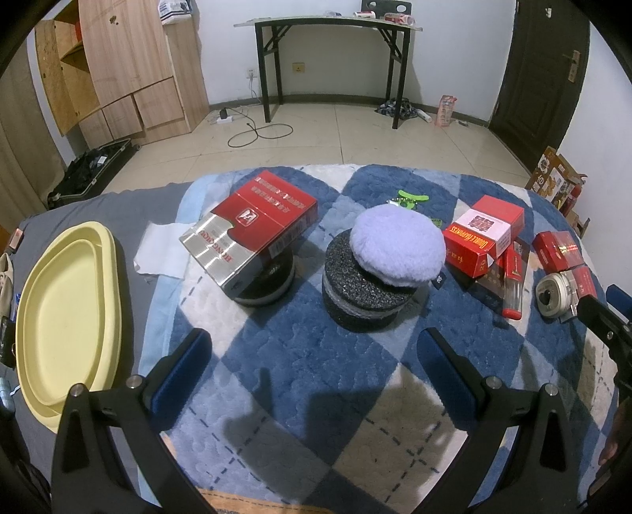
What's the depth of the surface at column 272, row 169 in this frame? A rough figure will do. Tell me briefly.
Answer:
Looking through the camera, the surface at column 272, row 169 is about 0.28 m away.
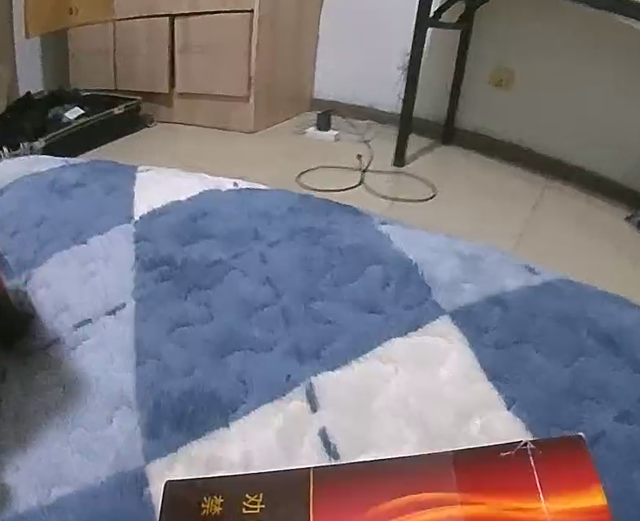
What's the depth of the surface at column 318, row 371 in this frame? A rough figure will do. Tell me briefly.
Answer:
Looking through the camera, the surface at column 318, row 371 is about 0.14 m away.
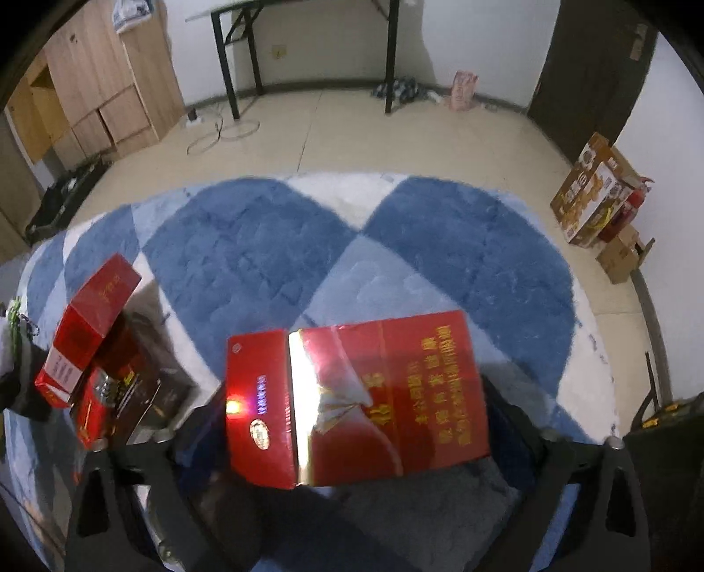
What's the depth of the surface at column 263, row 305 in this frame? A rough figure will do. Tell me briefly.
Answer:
Looking through the camera, the surface at column 263, row 305 is about 0.17 m away.
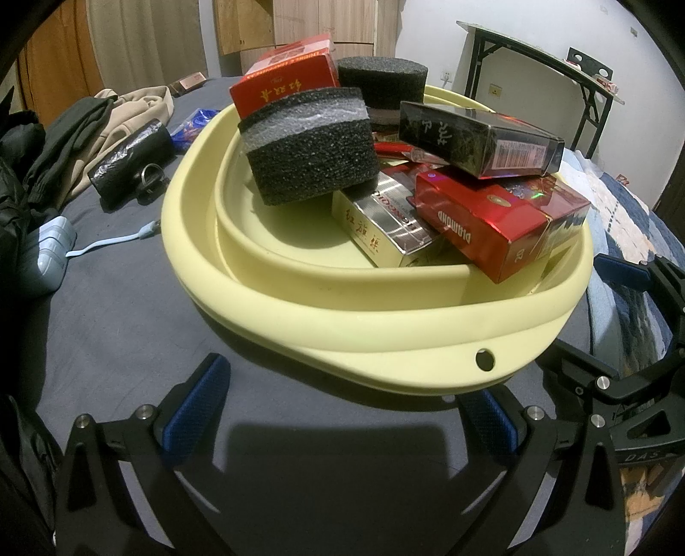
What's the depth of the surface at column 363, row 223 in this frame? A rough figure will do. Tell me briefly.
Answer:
Looking through the camera, the surface at column 363, row 223 is about 0.12 m away.
